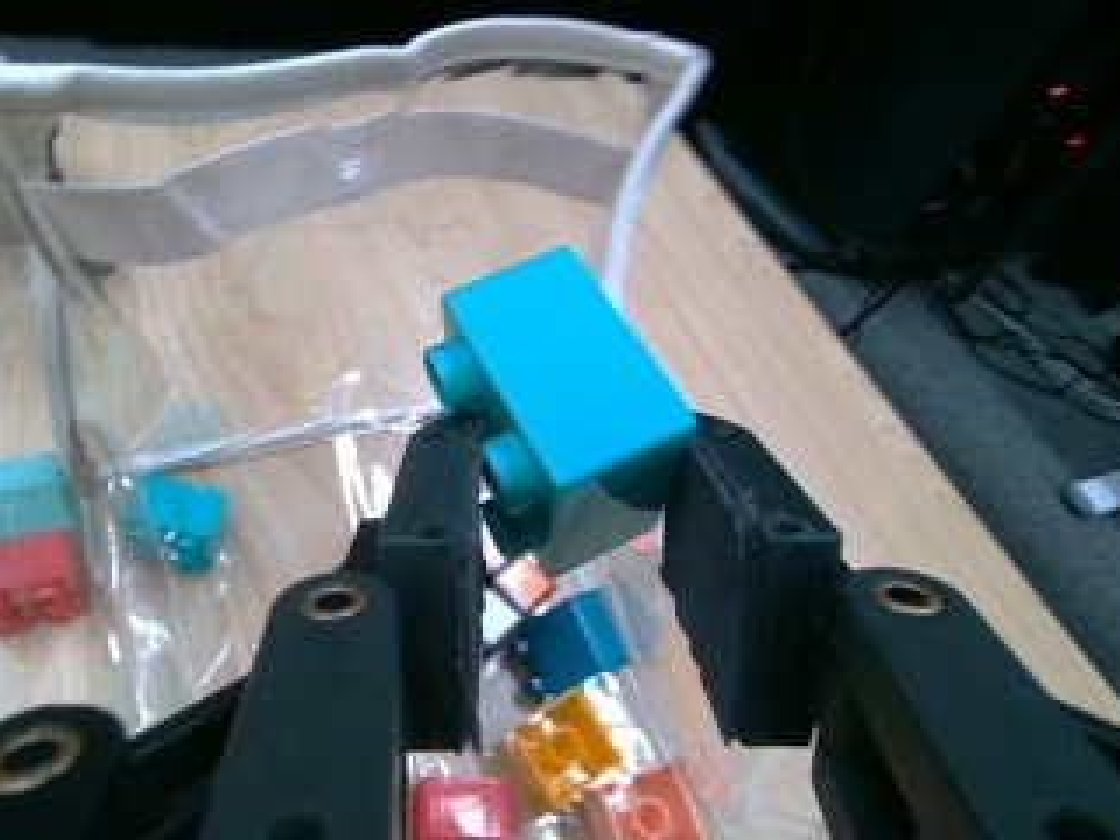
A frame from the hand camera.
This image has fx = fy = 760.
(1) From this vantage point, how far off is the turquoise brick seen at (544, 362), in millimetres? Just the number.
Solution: 93
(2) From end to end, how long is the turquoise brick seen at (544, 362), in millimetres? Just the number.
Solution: 39
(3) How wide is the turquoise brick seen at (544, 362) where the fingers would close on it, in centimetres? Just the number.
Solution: 2.3
